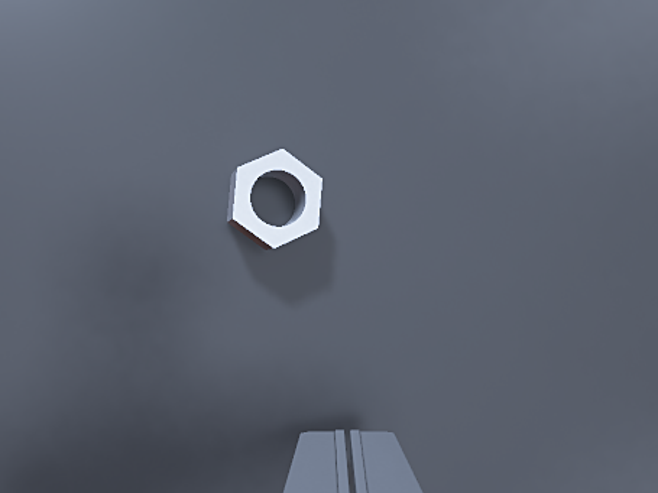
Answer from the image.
- How far away does the tray seen at (389, 315) sit from the point where this was shot?
- 12.5 centimetres
- Tell me how far into the scene the spot at pixel (528, 65) sits, measured from the camera.
- 13.7 centimetres
- what's the real distance the tray seen at (389, 315) to the nut seen at (297, 184)
- 3.4 centimetres
- distance camera the nut seen at (297, 184)
- 11.5 centimetres
- From this vantage point, how far off is the spot at pixel (282, 278)?
- 11.9 centimetres
- Say the depth of the spot at pixel (476, 142).
- 13.3 centimetres
